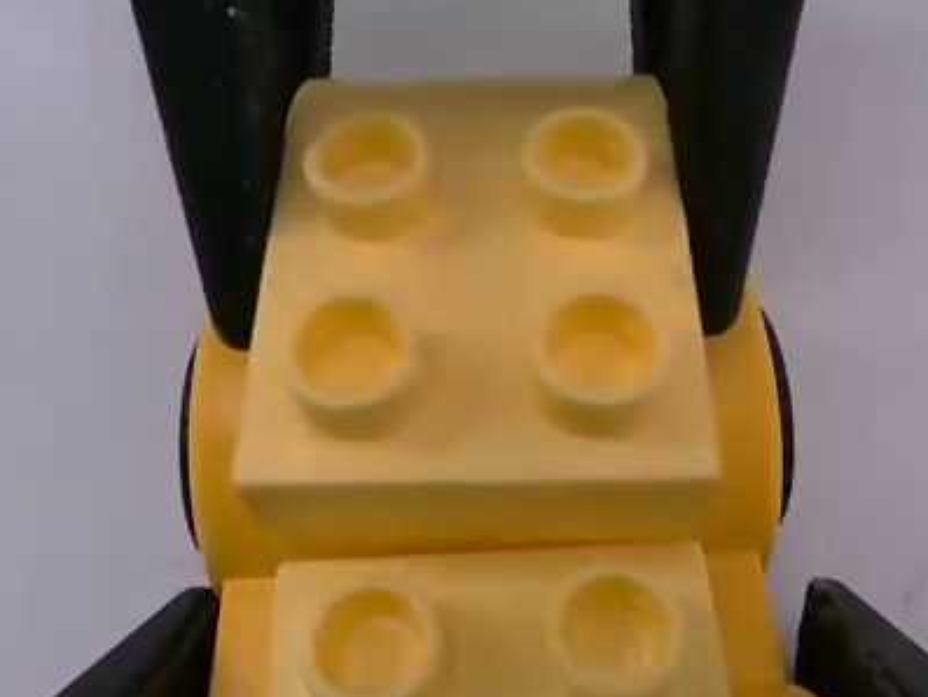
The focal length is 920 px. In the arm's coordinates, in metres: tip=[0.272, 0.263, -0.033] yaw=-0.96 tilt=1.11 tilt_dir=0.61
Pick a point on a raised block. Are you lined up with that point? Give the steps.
Raised block: pixel (475, 270)
Spot straight below the gripper: (512, 639)
Offset right in the picture ≈ -0.002 m
Offset up in the picture ≈ 0.015 m
Picture right, in the arm's axes = (cos(yaw), sin(yaw)) = (cos(-0.96), sin(-0.96)) = (0.574, -0.819)
Picture up, in the arm's axes = (-sin(yaw), cos(yaw)) = (0.819, 0.574)
Move = offset right * picture right + offset up * picture up = -0.002 * (0.574, -0.819) + 0.015 * (0.819, 0.574) = (0.011, 0.010) m
Target = tip + move = (0.272, 0.263) + (0.011, 0.010) = (0.283, 0.273) m
Length of the move = sqrt(0.011^2 + 0.010^2) = 0.015 m
Lined up (within 0.02 m)? 0.015 < 0.02, so yes
